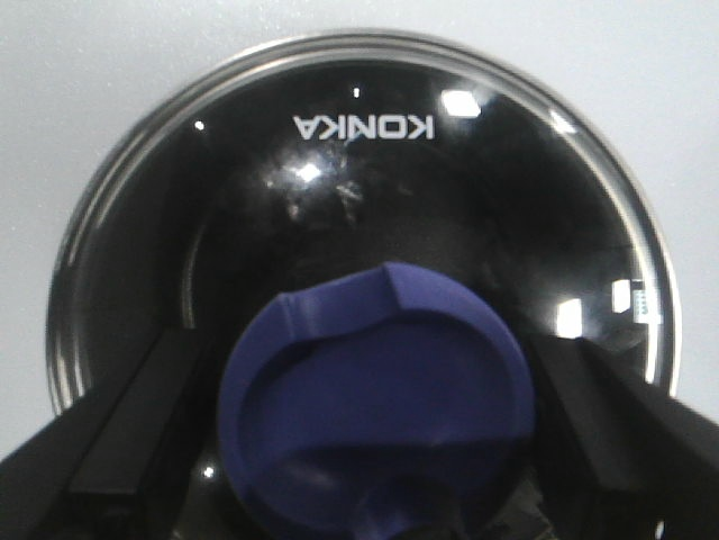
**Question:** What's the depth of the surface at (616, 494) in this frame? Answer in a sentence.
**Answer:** From the viewpoint of this photo, the surface at (616, 494) is 0.073 meters away.

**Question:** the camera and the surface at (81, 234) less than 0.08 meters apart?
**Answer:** no

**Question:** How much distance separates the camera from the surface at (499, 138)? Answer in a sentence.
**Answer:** Relative to the camera, the surface at (499, 138) sits at a depth of 0.150 meters.

